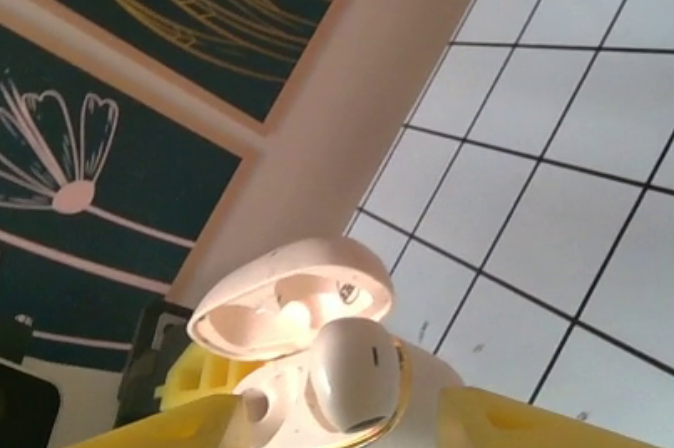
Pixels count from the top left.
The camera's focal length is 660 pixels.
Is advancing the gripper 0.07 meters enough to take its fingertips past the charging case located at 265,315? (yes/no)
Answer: yes
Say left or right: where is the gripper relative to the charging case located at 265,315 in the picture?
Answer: right
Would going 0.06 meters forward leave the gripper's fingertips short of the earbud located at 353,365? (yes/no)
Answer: no
